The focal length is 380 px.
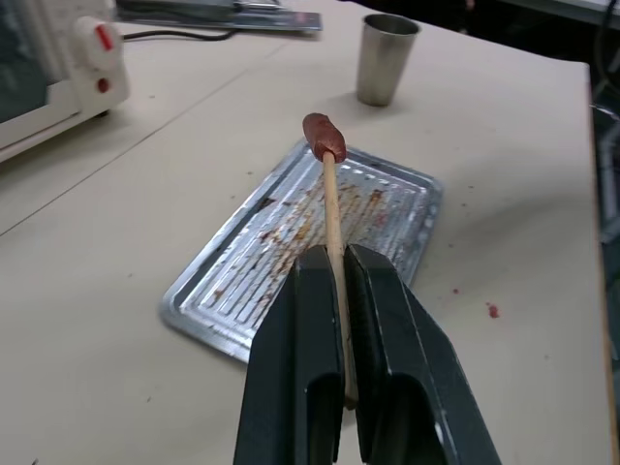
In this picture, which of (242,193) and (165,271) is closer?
(165,271)

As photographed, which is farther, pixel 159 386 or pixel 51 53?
pixel 51 53

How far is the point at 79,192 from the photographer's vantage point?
1.024 feet

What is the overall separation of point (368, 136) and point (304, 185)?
11.7 centimetres

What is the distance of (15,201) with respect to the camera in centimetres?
29.9

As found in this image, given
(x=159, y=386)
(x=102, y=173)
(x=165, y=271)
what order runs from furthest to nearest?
(x=102, y=173)
(x=165, y=271)
(x=159, y=386)

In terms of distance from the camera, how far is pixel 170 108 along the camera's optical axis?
1.342 feet

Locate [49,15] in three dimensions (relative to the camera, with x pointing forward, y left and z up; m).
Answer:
(0.273, 0.186, 0.158)

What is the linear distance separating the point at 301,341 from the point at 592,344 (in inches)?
11.56

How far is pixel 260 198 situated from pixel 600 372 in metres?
0.277

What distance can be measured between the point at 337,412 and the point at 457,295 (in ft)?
0.794

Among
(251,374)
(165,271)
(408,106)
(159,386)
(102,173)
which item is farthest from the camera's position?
(408,106)

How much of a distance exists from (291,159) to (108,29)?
18.3 centimetres

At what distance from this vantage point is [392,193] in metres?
0.345

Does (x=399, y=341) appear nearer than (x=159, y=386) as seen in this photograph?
Yes

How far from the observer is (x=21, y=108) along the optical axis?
0.934 feet

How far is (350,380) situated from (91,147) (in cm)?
36.7

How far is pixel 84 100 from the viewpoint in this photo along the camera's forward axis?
0.327 metres

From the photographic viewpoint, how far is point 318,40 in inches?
22.71

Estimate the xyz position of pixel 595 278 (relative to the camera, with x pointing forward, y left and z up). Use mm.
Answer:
(306, -238, -38)

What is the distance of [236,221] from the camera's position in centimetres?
29.5

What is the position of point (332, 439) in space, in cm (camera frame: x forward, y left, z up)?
(6.3, -0.4, -3.5)

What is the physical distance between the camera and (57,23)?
0.280 m
